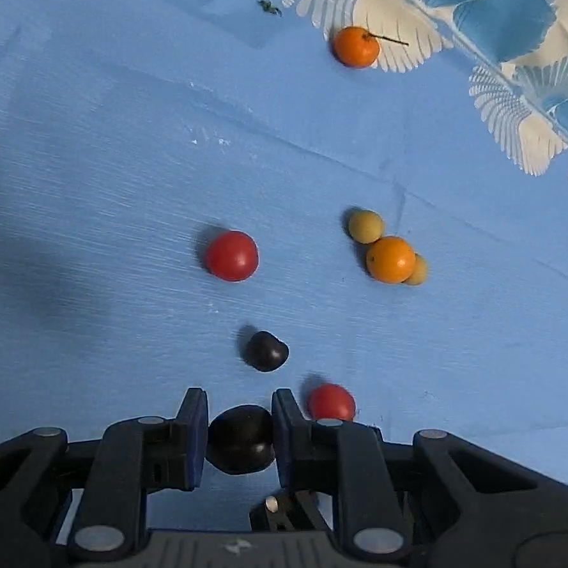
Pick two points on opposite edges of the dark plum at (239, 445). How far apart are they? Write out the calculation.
Physical size ≈ 2.1 cm
Edge pixels: (238, 406), (241, 475)
Size in pixels = sqrt((241 - 238)^2 + (475 - 406)^2) = 69 px
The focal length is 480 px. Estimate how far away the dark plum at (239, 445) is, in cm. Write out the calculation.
Distance from the camera = focal length * physical size / size in pixels = 480 * 2.1 / 69 = 14.6 cm
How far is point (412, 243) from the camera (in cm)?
39.4
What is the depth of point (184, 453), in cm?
10.2
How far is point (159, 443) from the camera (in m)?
0.102
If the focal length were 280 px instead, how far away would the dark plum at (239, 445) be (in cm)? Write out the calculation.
Distance from the camera = focal length * physical size / size in pixels = 280 * 2.1 / 69 = 8.5 cm
